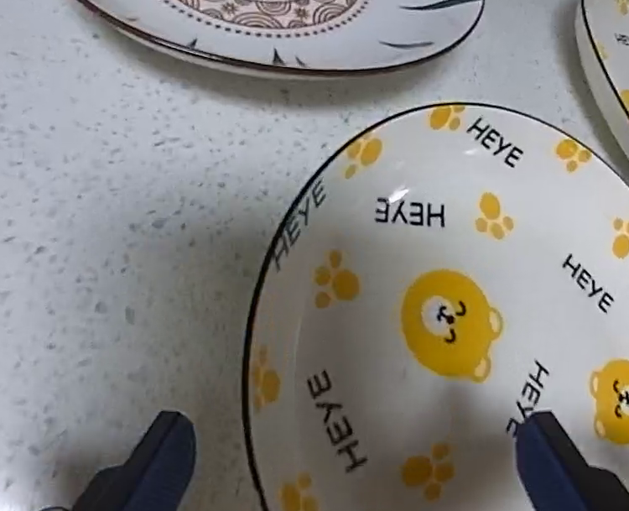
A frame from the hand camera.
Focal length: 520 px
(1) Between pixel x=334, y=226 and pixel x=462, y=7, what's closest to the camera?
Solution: pixel x=334, y=226
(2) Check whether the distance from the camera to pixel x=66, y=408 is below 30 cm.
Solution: Yes.
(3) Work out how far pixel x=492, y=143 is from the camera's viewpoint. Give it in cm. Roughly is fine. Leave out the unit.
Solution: 18
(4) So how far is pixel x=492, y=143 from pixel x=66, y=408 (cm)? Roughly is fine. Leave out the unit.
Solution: 17
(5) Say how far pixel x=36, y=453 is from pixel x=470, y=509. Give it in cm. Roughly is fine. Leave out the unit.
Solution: 13
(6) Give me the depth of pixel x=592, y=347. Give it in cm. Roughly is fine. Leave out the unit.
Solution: 19
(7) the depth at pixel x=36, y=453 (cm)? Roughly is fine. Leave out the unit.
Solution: 12
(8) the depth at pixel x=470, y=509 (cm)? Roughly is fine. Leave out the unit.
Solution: 15
